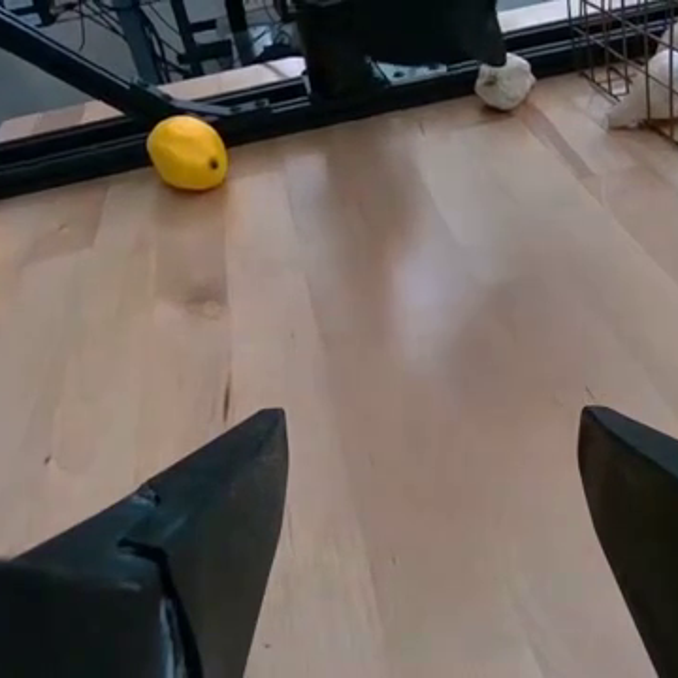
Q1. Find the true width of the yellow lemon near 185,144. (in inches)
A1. My estimate is 2.2 inches.

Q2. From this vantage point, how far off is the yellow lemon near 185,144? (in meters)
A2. Somewhere near 0.442 meters.

